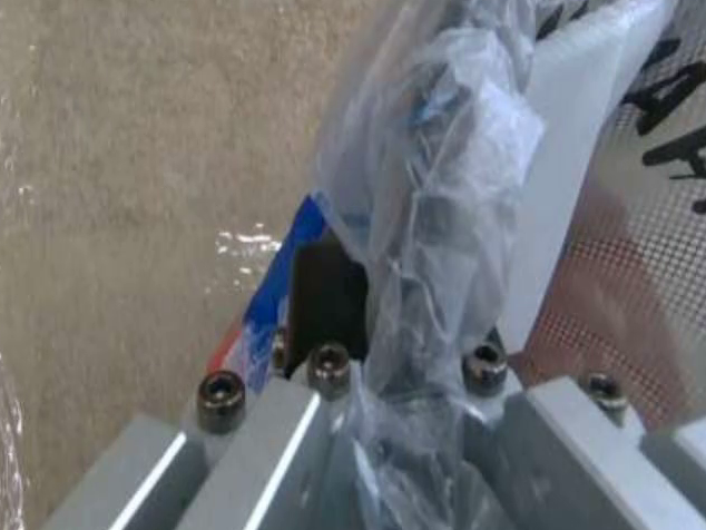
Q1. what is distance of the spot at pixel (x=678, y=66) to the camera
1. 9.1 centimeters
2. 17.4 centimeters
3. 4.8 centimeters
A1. 2.

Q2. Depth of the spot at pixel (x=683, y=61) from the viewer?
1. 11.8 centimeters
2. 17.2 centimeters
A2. 2.

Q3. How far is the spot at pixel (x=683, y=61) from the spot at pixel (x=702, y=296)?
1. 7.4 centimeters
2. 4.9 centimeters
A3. 1.

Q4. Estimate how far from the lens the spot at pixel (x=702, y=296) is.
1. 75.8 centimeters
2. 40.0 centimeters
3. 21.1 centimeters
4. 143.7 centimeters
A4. 3.

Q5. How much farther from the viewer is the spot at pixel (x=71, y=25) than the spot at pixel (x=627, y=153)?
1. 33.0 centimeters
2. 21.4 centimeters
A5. 2.

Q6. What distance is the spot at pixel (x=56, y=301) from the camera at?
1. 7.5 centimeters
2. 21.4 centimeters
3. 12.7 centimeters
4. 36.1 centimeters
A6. 4.

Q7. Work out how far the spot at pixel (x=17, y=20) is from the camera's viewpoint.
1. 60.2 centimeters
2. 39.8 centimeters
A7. 2.

